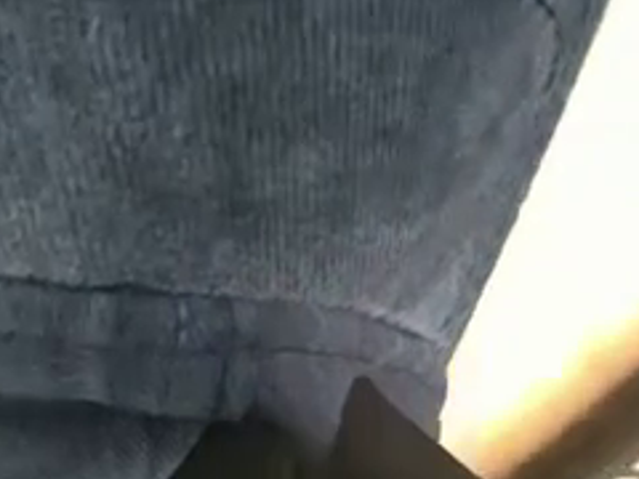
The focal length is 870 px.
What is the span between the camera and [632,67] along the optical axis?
0.694 feet

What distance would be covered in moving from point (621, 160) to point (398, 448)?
15.7cm

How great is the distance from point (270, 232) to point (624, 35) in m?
0.14

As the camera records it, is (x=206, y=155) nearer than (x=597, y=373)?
Yes

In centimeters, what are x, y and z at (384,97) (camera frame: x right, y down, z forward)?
(0.7, -1.5, 9.5)

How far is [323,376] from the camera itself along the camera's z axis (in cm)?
10.1

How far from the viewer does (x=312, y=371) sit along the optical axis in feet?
0.33

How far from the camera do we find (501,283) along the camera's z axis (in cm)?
22.9

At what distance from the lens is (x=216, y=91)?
0.09 metres

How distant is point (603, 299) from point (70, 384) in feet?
0.58

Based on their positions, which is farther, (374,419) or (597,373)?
(597,373)

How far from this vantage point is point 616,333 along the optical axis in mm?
242

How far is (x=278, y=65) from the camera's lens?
0.292 ft

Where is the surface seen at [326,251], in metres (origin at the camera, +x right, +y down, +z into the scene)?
(0.000, 0.001, 0.100)

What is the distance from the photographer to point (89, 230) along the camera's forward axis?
0.295ft

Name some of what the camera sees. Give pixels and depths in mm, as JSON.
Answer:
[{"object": "dark blue hat", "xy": [288, 392], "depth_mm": 95}]
